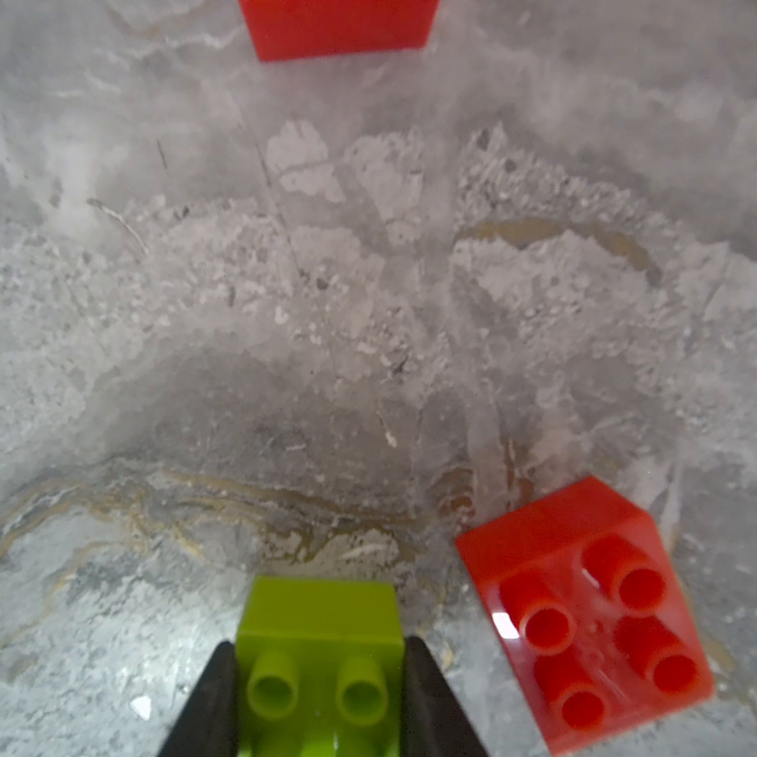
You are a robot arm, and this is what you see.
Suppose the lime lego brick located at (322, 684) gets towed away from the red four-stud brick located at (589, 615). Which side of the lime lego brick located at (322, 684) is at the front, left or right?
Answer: left
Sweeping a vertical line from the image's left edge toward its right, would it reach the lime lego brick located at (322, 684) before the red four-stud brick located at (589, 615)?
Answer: yes
